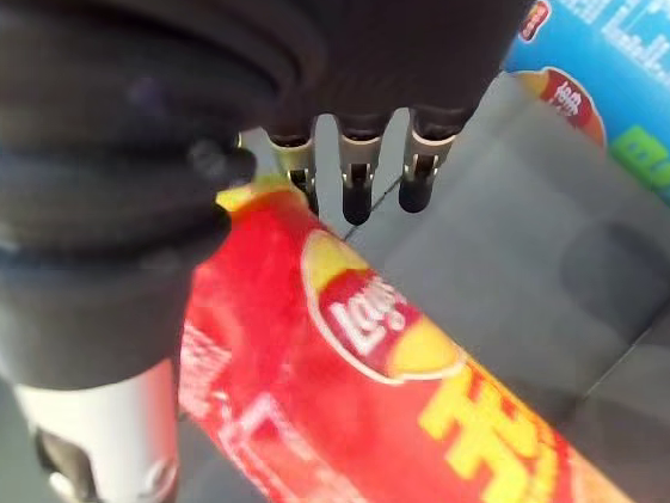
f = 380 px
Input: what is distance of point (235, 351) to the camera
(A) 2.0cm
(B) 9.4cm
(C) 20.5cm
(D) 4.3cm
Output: (B)
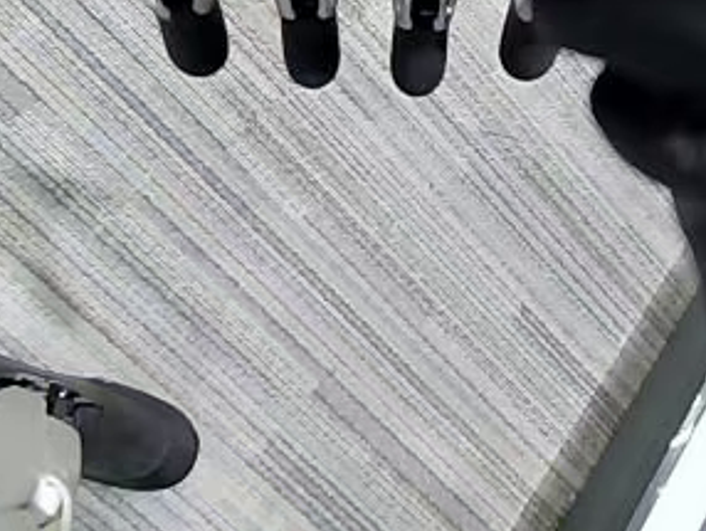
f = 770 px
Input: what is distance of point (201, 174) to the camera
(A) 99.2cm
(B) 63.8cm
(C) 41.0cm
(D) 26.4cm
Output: (B)
